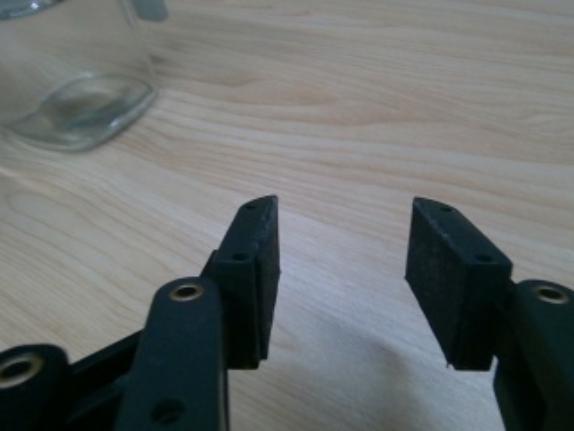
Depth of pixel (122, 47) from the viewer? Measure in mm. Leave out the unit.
221

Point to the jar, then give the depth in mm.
(51, 81), 206 millimeters

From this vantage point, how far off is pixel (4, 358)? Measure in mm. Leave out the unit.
58

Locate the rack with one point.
rack not visible

